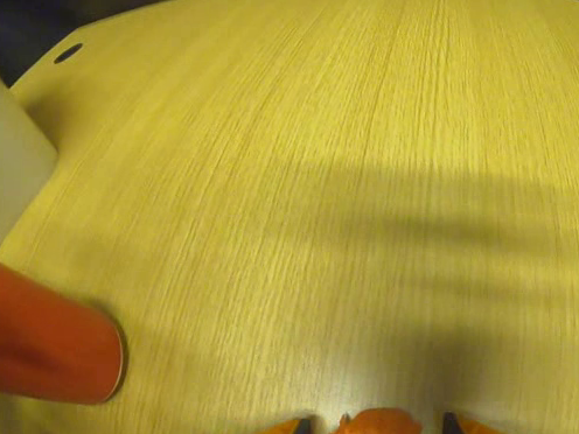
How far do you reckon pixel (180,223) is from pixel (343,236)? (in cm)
9.5 centimeters
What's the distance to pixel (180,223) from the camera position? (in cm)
21.2 centimeters
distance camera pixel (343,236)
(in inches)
7.2 inches
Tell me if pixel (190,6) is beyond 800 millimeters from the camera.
no
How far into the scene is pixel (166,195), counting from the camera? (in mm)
227 millimeters
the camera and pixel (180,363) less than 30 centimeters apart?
yes
